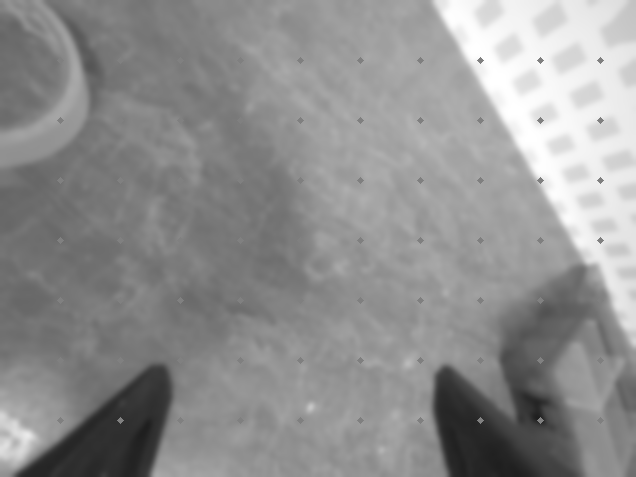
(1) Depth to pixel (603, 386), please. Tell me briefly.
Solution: Its depth is about 14.0 inches.
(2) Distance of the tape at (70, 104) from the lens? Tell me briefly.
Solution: I'd estimate 5.0 inches.
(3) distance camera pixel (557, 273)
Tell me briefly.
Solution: The camera is 18.9 inches from pixel (557, 273).
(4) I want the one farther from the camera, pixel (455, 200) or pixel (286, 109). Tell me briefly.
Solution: Pixel (455, 200) is the more distant one.
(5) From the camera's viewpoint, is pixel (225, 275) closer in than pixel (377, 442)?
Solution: Yes
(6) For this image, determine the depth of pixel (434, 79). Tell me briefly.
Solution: That's 14.6 inches.
